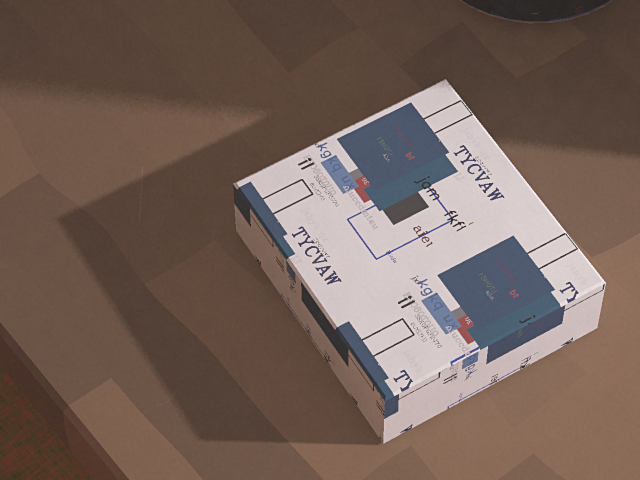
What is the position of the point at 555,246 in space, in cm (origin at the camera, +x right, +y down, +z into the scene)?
(6.7, 0.2, 63.0)

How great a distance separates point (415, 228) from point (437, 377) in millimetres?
47

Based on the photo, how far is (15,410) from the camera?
52.59 inches

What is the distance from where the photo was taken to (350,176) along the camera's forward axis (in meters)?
0.644

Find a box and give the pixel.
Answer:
(417, 258)

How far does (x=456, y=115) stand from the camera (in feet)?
2.150

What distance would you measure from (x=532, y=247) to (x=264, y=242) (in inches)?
3.03

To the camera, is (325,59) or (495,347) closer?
(495,347)

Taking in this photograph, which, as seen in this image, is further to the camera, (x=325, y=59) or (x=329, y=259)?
(x=325, y=59)

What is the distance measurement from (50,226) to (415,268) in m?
0.116

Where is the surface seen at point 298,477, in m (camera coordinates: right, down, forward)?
(-0.006, 0.066, 0.621)

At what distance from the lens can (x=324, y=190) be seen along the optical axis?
2.104 ft

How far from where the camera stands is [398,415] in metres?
0.617

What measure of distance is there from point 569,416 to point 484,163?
0.077 metres

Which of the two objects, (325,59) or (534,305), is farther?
(325,59)

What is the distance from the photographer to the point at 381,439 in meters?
0.625

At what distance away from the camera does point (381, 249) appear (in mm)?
630

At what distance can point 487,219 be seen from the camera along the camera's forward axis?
25.01 inches
